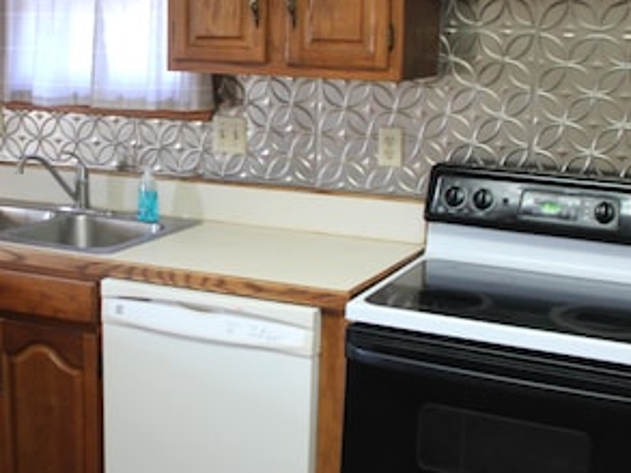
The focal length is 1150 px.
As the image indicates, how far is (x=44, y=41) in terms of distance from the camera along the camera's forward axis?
3.50 m

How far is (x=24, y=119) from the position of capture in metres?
3.65

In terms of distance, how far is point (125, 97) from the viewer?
11.2ft

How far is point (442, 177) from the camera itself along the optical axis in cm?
302

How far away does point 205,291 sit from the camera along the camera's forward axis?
2718mm

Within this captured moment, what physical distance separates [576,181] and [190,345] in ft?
3.33

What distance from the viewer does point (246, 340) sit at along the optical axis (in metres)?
2.66

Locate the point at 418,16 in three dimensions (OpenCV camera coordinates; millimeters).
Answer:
(254, -548, 2893)

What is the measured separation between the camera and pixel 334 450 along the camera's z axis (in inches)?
105

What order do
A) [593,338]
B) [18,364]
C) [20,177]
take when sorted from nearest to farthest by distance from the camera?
[593,338] < [18,364] < [20,177]

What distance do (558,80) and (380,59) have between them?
47cm

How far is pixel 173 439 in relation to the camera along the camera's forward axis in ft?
9.20

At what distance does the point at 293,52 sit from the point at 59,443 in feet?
3.92

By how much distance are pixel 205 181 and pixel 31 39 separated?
743 millimetres

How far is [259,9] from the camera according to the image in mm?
2931

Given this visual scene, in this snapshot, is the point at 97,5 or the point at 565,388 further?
the point at 97,5

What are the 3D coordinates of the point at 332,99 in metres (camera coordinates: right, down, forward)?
(0.05, -0.38, 3.21)

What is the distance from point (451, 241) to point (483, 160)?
0.24 m

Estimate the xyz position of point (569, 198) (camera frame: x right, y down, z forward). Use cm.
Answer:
(61, -9, 288)

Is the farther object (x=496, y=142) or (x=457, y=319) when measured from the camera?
(x=496, y=142)

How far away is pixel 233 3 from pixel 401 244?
2.57 ft

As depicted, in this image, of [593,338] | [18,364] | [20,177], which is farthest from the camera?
[20,177]

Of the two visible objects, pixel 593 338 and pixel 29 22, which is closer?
pixel 593 338
